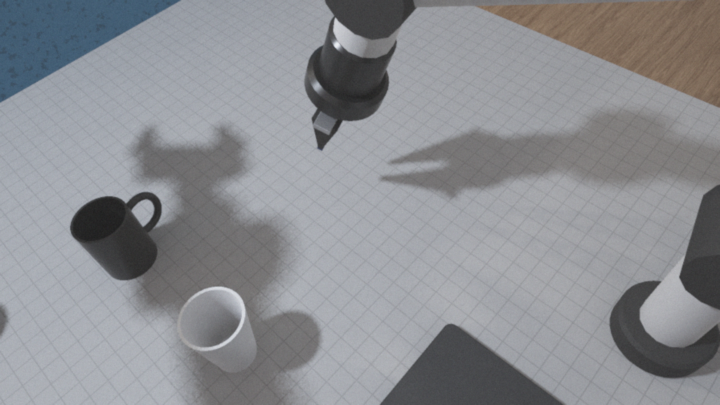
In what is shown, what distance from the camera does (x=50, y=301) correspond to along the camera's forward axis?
626 mm

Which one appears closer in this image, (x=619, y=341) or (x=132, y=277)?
(x=619, y=341)

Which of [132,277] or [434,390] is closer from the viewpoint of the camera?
[434,390]

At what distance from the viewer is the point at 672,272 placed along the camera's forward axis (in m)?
0.47

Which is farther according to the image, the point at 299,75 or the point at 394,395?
the point at 299,75

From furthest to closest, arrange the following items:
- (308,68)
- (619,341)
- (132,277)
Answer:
(132,277) → (619,341) → (308,68)

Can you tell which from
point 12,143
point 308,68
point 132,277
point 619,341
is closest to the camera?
point 308,68

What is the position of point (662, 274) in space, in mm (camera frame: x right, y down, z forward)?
(347, 82, 591)

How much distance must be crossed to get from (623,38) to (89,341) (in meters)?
1.95

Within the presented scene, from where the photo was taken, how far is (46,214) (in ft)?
2.32

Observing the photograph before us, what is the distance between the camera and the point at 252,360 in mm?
561

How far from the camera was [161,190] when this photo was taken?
719 millimetres

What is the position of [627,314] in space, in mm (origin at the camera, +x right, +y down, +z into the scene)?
(274, 115, 529)

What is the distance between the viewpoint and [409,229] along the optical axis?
65.1cm

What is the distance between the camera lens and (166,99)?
83.3 cm

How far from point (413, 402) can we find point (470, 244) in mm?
206

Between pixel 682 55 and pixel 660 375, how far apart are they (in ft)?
5.44

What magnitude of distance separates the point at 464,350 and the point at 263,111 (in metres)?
0.47

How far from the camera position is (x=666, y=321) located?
1.589 feet

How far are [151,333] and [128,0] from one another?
25.14 inches

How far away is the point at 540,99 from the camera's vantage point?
0.77m

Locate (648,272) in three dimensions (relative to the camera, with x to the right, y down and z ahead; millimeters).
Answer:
(332, 81, 593)

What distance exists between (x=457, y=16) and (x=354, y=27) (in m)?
0.57
